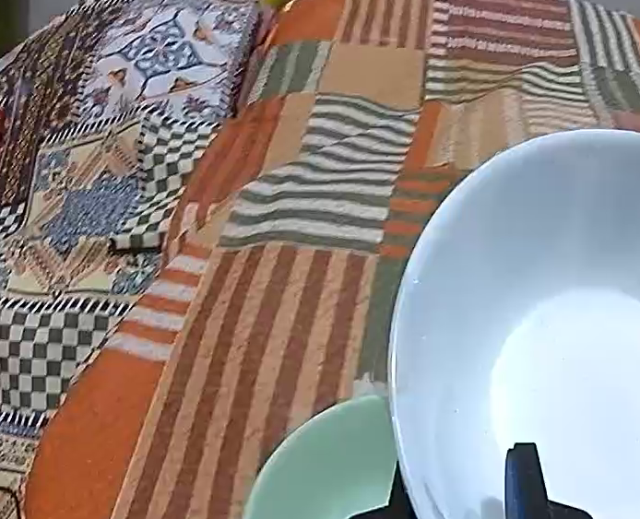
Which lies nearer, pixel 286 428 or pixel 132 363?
pixel 286 428

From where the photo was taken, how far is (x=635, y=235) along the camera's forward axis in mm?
144

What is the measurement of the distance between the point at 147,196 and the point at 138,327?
24.0 centimetres

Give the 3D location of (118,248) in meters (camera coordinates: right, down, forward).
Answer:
(-0.192, -0.014, 0.514)

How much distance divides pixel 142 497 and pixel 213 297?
14.5 cm

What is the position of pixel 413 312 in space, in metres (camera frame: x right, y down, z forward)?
(0.018, 0.010, 0.109)

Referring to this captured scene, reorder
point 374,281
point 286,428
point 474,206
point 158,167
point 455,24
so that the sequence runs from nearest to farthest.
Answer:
1. point 474,206
2. point 286,428
3. point 374,281
4. point 158,167
5. point 455,24

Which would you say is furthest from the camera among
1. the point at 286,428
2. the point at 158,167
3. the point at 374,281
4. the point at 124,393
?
the point at 158,167

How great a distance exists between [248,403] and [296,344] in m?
0.048

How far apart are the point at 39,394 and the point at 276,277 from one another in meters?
0.271

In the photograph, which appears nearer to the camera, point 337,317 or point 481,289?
point 481,289

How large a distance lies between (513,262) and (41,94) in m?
0.730

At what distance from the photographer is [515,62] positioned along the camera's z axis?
2.172ft

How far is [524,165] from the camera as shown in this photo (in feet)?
0.425

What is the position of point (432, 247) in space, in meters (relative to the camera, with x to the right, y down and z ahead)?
(0.023, -0.003, 0.115)

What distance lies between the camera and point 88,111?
63.2 cm

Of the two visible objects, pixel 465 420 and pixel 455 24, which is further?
pixel 455 24

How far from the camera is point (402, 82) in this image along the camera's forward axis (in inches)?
25.42

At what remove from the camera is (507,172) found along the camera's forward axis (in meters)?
0.128

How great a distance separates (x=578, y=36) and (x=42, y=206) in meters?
0.718

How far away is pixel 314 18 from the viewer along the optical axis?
739 millimetres

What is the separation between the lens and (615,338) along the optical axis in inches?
5.70

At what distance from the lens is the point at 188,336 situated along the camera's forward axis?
14.21 inches
